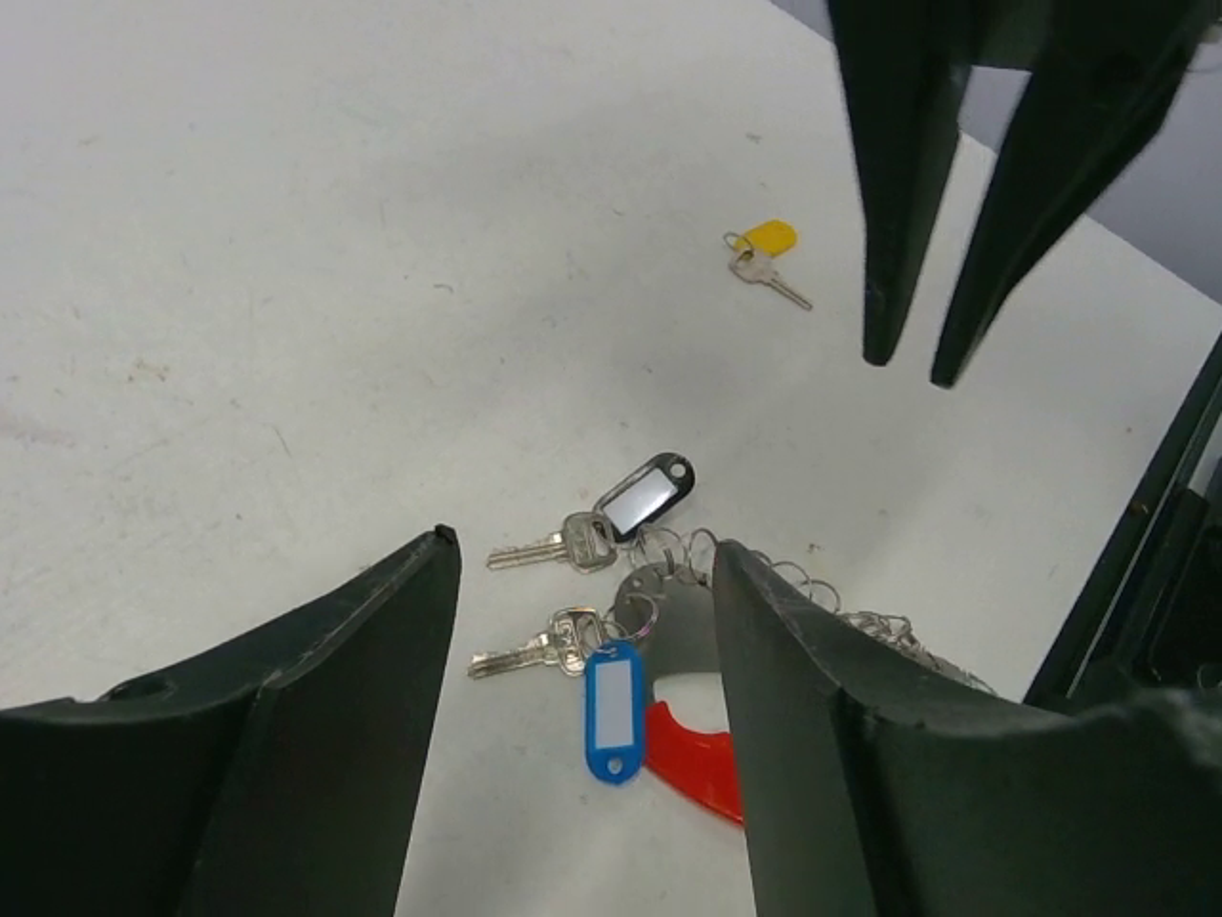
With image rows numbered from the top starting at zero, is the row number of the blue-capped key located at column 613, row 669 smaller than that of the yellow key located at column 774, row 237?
no
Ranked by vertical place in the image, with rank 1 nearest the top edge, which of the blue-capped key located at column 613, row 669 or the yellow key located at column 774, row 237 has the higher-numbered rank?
the blue-capped key
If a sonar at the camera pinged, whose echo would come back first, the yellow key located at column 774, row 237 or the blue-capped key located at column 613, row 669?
the blue-capped key
